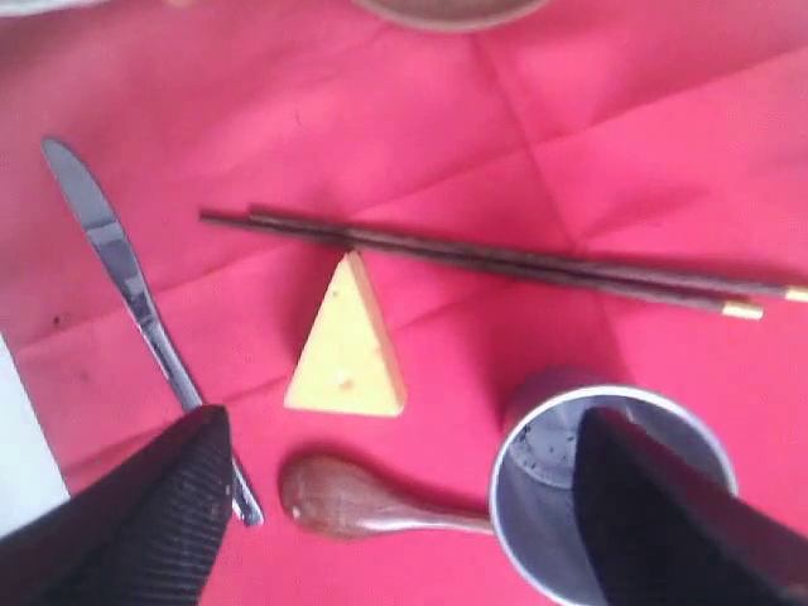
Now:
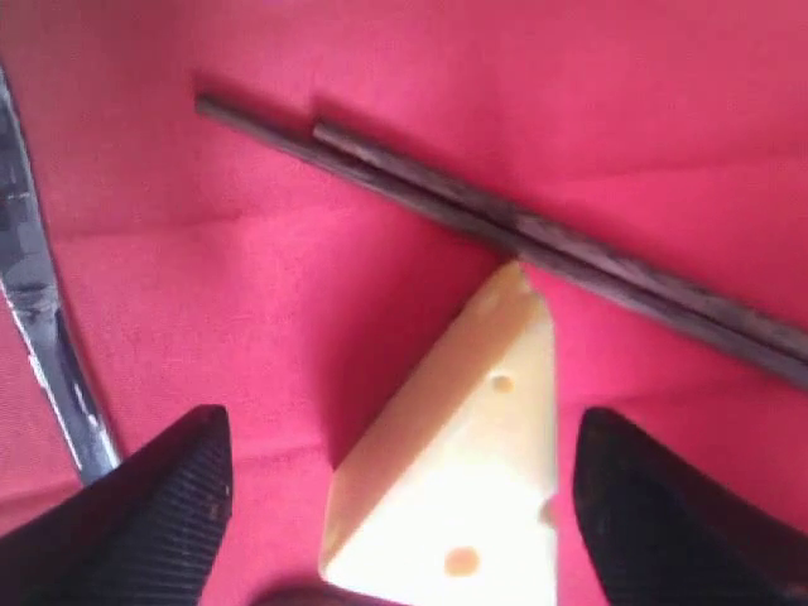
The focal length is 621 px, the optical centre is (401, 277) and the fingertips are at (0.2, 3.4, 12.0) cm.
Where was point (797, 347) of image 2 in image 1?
[506, 257]
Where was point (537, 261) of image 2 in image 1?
[364, 248]
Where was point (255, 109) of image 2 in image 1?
[224, 214]
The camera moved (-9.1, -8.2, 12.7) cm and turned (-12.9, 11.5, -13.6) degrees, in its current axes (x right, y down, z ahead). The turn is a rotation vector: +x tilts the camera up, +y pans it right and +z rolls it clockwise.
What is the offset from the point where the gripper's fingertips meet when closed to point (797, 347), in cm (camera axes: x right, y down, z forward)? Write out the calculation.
In image 1: (506, 257)
Lens distortion: small
With the camera's turn undone = (506, 257) rotated by (12.9, -11.5, 13.6) degrees = (401, 127)
Disparity in x = 401 − 797 = -396 px
Pixels from centre = 401 − 401 = 0 px
Depth = (focal length × move right − pixels from centre × move ahead) / disparity = (621 × (-9.1) − 0 × 12.7) / (-396) = (-5651.1 − 0) / (-396) = -5651.1 / (-396) = 14.3 cm
Right of the camera = (x − centre x) × depth / focal length = (797 − 401) × 14.3 / 621 = 9.1 cm
Down from the camera = (y − centre y) × depth / focal length = (347 − 277) × 14.3 / 621 = 1.6 cm
Offset = (right, down, depth) − fingertips = (9.1, 1.6, 14.3) − (0.2, 3.4, 12.0) = (8.9, -1.8, 2.3) cm
Between the fingers? no
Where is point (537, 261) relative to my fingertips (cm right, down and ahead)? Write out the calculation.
In image 1: (364, 248)
Lens distortion: small
With the camera's turn undone = (364, 248) rotated by (12.9, -11.5, 13.6) degrees = (258, 77)
Disparity in x = 258 − 537 = -279 px
Pixels from centre = 258 − 401 = -143 px
Depth = (focal length × move right − pixels from centre × move ahead) / disparity = (621 × (-9.1) − (-143) × 12.7) / (-279) = (-5651.1 − (-1816.1)) / (-279) = -3835 / (-279) = 13.7 cm
Right of the camera = (x − centre x) × depth / focal length = (537 − 401) × 13.7 / 621 = 3.0 cm
Down from the camera = (y − centre y) × depth / focal length = (261 − 277) × 13.7 / 621 = -0.4 cm
Offset = (right, down, depth) − fingertips = (3.0, -0.4, 13.7) − (0.2, 3.4, 12.0) = (2.8, -3.8, 1.7) cm
Between the fingers? no
